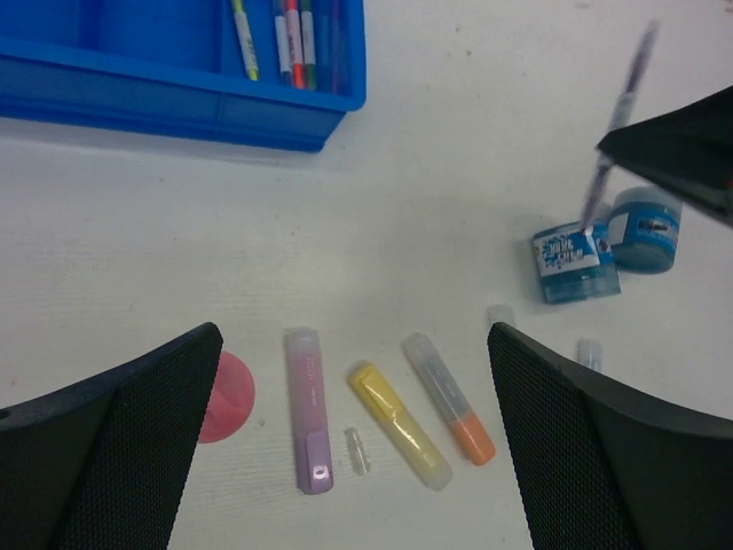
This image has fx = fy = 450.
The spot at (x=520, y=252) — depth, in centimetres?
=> Approx. 43.6 cm.
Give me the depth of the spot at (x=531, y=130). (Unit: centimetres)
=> Approx. 46.8 cm.
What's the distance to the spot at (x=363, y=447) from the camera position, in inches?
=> Approx. 13.7 in.
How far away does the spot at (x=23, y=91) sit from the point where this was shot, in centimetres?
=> Approx. 26.5 cm.
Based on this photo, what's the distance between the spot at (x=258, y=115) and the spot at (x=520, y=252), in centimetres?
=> Approx. 27.3 cm.
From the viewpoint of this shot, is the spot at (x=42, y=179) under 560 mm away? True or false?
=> True.
